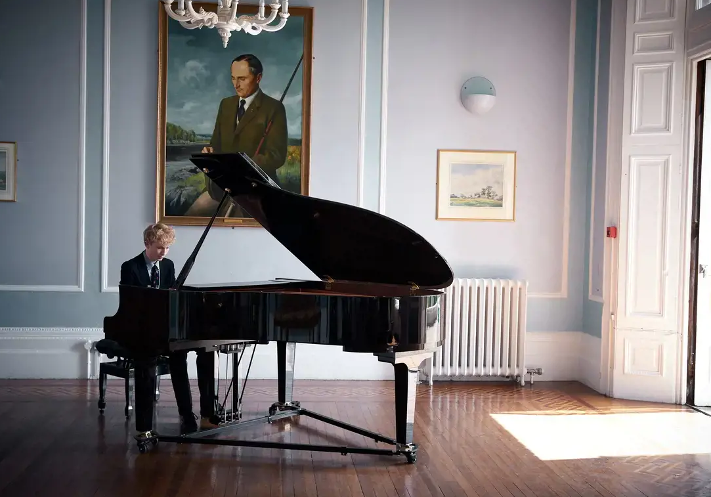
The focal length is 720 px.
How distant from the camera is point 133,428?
4.17 metres

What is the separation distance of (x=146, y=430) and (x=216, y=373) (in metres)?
0.48

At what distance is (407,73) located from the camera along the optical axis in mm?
5705

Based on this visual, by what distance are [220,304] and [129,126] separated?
2560 mm

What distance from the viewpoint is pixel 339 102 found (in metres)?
5.64

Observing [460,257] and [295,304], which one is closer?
[295,304]

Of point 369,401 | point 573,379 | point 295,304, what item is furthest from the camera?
point 573,379

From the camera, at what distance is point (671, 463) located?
150 inches

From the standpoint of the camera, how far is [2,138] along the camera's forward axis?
540 centimetres

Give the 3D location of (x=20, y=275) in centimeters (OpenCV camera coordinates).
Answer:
(-256, 21, 545)

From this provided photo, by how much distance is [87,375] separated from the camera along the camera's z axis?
5.49 meters

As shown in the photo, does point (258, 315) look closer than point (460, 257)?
Yes

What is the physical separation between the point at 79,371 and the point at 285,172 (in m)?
2.20

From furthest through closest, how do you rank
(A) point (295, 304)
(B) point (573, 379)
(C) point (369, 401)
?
1. (B) point (573, 379)
2. (C) point (369, 401)
3. (A) point (295, 304)

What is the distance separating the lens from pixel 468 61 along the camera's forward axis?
575 cm

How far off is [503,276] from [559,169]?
3.21ft

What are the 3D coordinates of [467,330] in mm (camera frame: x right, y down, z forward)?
(880, 643, 5632)

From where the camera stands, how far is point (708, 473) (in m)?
3.65

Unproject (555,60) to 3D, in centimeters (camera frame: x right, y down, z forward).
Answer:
(162, -152, 581)

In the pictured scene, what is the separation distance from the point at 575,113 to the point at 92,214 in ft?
12.8

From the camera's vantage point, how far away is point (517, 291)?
5.62 metres

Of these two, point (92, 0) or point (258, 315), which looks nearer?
point (258, 315)

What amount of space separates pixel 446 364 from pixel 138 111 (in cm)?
307
